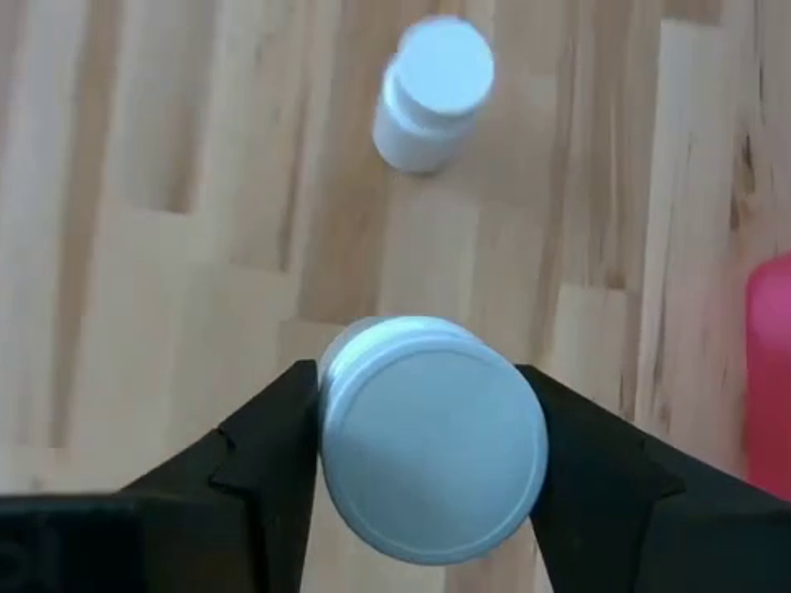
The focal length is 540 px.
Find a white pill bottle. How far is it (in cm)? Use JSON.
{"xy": [432, 437], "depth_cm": 8.2}
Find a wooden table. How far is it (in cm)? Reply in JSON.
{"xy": [106, 247], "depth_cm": 24.4}
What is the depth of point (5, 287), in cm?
23.9
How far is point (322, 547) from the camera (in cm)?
24.5
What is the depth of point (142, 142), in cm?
24.8
